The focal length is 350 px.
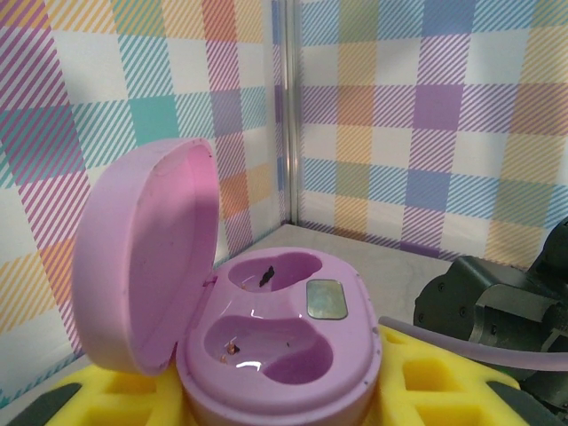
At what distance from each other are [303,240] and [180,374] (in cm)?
77.3

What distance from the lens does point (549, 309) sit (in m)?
0.207

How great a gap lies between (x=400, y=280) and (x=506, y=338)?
1.510 ft

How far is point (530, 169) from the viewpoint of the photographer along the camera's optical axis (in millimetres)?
649

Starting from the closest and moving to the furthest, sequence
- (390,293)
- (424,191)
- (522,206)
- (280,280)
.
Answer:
(280,280), (390,293), (522,206), (424,191)

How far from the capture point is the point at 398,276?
667 millimetres

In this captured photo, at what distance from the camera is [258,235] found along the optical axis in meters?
0.877

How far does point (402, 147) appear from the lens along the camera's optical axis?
0.768m

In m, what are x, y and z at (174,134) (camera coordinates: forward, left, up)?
(0.608, 0.183, 0.139)

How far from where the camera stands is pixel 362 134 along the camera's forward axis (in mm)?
807

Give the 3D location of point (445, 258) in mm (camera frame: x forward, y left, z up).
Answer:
(791, -379, -102)

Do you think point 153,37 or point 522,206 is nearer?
point 153,37

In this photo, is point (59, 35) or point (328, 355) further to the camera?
point (59, 35)

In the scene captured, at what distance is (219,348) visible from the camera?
0.068 m

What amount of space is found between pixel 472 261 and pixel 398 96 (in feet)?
1.957

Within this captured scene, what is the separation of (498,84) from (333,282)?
28.36 inches

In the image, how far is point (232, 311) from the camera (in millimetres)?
74

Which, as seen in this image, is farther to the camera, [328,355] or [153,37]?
[153,37]

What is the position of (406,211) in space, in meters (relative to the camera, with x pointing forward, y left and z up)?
(0.809, -0.295, 0.006)

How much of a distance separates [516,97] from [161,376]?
0.761 meters

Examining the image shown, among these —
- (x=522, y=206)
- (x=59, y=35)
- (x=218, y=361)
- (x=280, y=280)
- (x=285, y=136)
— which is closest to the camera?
(x=218, y=361)

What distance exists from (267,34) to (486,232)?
63.9 cm

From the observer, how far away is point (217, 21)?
64.3cm
